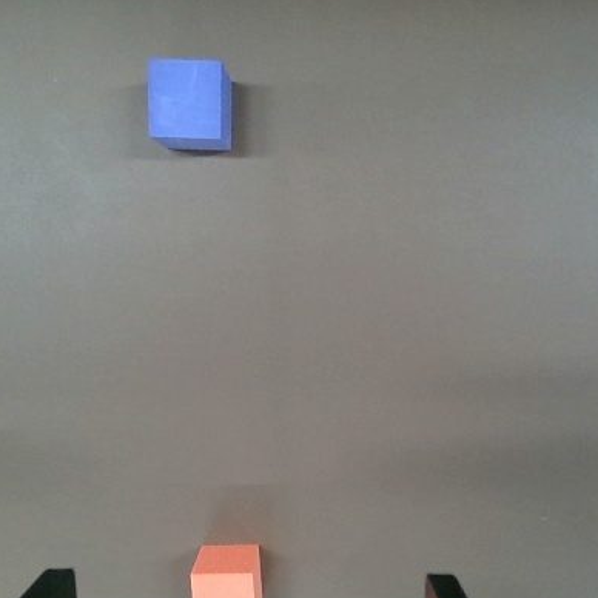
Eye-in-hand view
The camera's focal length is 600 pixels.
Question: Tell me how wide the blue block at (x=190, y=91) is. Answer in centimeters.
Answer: Approx. 6.7 cm.

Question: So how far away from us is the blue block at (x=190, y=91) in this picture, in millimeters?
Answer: Approx. 479 mm.

